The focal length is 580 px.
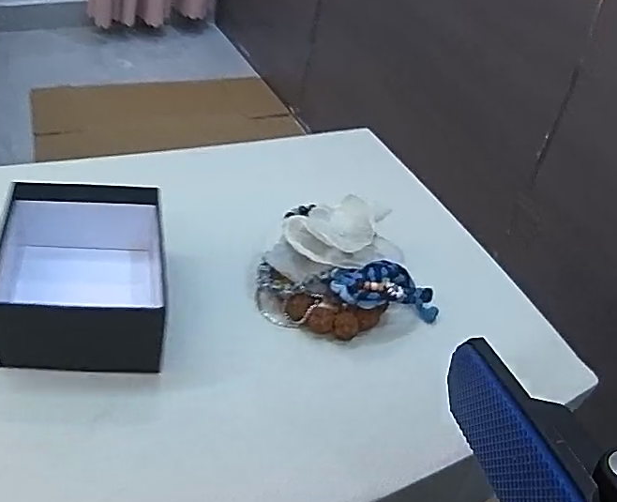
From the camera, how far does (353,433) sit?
13.58 inches

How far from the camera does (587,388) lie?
1.309 feet

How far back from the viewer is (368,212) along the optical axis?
42.8 cm

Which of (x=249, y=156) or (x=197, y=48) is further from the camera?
(x=197, y=48)

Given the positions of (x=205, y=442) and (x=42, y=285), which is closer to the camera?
(x=205, y=442)

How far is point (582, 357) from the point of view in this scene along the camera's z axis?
0.81m

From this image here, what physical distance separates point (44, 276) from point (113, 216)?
6.7 cm

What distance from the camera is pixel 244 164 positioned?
0.54 meters

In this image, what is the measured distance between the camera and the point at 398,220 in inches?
20.46

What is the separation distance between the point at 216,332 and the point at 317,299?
0.07 meters

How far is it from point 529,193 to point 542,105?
14.1 cm

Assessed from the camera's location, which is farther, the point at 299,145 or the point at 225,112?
the point at 225,112

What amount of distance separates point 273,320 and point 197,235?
10.2 centimetres

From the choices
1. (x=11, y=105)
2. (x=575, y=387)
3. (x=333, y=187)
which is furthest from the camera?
(x=11, y=105)

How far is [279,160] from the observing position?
55.3cm

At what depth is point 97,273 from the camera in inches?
15.60

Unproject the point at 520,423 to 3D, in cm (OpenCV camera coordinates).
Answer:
(3.7, 3.0, 9.1)

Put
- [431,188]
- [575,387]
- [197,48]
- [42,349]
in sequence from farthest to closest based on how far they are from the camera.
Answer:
1. [197,48]
2. [431,188]
3. [575,387]
4. [42,349]

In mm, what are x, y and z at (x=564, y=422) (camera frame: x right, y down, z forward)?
(44, 30, 89)

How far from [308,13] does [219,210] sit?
106.7 centimetres

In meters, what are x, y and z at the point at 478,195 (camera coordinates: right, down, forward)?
(0.302, -0.091, 0.986)

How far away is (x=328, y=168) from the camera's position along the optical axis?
55.9 centimetres

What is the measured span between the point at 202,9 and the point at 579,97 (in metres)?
1.44
